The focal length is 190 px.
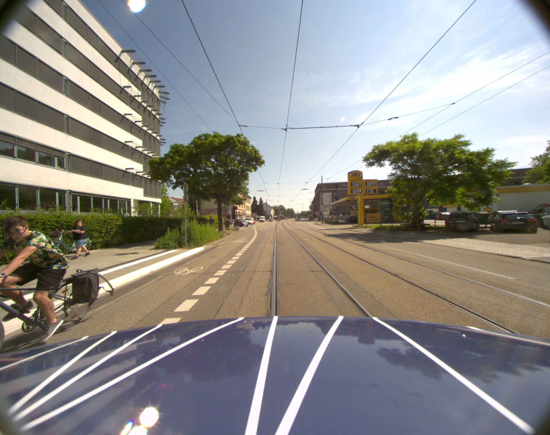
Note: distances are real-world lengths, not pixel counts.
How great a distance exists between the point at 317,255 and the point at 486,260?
602 centimetres

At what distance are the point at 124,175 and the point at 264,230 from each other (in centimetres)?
1697

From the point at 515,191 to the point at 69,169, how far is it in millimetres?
46315

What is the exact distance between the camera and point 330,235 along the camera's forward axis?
663 inches

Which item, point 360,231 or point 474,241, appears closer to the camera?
point 474,241

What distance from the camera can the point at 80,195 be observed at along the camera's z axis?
16.7m

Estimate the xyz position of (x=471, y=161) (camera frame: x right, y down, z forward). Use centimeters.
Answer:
(1482, -441, 1467)

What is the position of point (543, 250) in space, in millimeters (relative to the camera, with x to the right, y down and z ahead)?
(11184, 1311, 8089)

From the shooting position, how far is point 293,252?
356 inches

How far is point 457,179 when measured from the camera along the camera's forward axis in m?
15.8

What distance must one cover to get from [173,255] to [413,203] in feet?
81.2

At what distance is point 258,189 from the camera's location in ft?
150

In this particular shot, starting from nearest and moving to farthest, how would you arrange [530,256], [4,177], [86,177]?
[530,256] < [4,177] < [86,177]

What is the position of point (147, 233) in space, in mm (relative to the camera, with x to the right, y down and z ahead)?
(-9009, 953, 13547)

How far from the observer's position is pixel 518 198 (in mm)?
23085

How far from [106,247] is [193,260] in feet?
19.2

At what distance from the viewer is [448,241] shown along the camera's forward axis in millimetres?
11682

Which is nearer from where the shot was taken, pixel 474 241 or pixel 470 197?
pixel 474 241

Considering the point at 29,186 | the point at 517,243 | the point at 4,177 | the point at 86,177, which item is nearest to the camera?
the point at 517,243

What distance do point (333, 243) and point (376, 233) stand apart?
857cm

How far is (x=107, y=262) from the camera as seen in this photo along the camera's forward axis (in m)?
7.47

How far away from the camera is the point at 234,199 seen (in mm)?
23956

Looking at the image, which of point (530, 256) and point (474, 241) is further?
point (474, 241)
